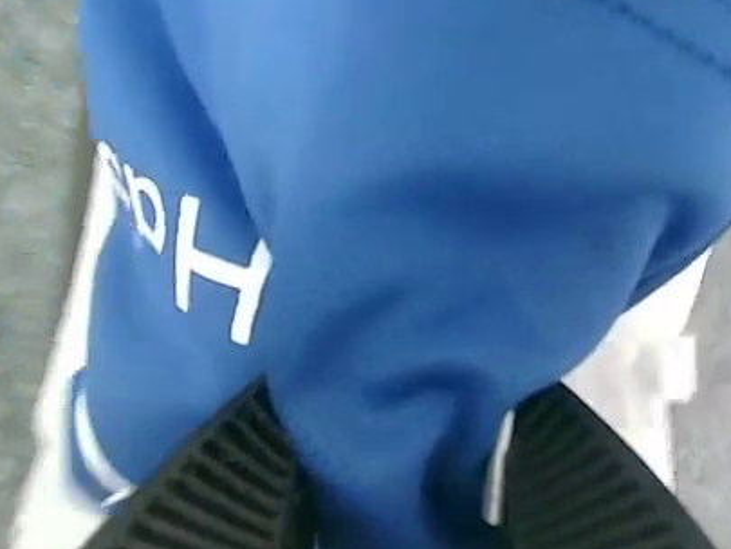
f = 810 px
Q: dist the point at (652, 497) to the point at (139, 548) (mm)? Number only.
A: 56
Q: Which one is more distant from the lens: the point at (652, 497) or the point at (60, 333)?
A: point at (60, 333)
Q: How far is it from the point at (199, 475) over to the point at (259, 401) (mm)? Number only.
A: 16
Q: Quick one: the point at (259, 401) nearer the lens than the point at (139, 548)? Reply YES or NO.
A: NO
Q: In terms of depth, which comes first from the camera: the point at (20, 499) or the point at (199, 470)?
A: point at (199, 470)
Q: i need the depth for the point at (199, 475)
Report lengths in mm. Number only.
A: 100
